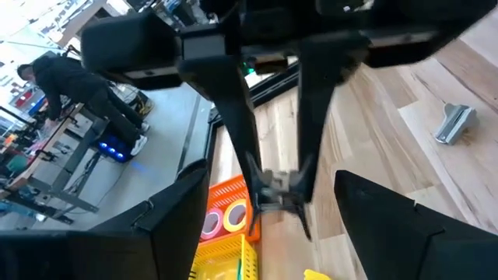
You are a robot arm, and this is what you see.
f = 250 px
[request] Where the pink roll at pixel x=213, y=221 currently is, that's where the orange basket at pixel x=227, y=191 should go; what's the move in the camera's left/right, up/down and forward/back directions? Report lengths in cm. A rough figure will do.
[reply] Left: 3 centimeters, down: 5 centimeters and back: 1 centimeter
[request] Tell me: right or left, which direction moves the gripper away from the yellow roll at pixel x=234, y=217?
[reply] Right
